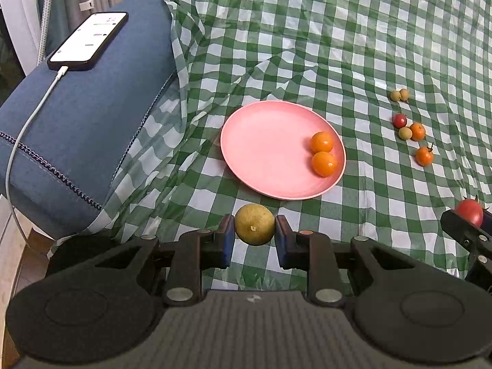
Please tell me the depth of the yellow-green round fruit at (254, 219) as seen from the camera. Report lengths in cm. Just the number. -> 13.2
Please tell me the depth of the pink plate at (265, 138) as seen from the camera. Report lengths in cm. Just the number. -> 41.1
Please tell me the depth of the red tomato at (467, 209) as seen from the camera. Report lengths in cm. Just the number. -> 14.4
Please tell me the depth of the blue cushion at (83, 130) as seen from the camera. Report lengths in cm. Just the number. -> 23.4
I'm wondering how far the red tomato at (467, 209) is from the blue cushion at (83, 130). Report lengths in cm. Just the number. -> 37.6
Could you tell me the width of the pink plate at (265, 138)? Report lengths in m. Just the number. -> 0.195
